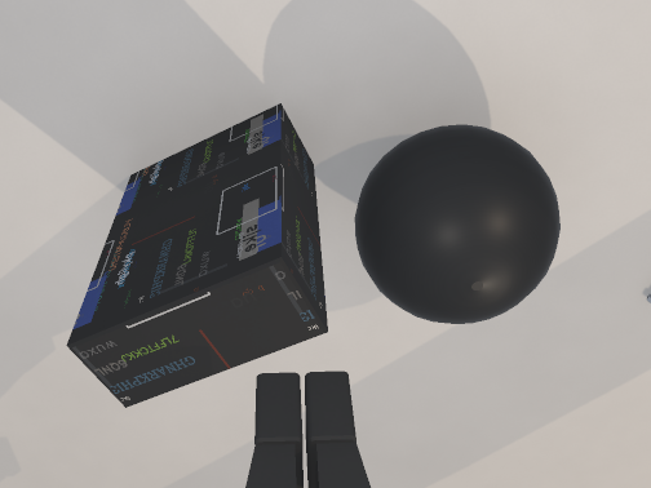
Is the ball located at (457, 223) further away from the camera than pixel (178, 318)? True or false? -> True.
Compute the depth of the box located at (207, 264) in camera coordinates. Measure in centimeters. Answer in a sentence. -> The estimated depth of the box located at (207, 264) from the camera is 17.0 cm.
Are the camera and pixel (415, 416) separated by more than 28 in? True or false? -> False.
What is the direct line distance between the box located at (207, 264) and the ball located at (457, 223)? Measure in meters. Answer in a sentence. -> Measured point to point, the box located at (207, 264) and the ball located at (457, 223) are 0.073 m apart.
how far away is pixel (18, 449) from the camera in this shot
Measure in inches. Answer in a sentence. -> In this image, the depth of pixel (18, 449) is roughly 13.0 in.
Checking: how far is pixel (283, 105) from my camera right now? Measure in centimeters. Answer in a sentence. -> Pixel (283, 105) is at a depth of 23.4 cm.
